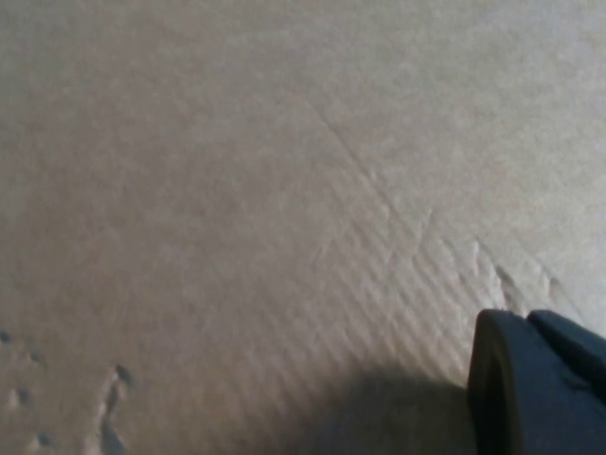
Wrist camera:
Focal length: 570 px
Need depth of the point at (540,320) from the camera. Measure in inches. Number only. 4.3
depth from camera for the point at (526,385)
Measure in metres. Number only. 0.088
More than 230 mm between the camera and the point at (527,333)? Nope.
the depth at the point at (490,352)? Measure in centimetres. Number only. 10.5
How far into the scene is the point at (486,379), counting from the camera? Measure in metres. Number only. 0.106
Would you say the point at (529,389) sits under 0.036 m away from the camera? Nope.
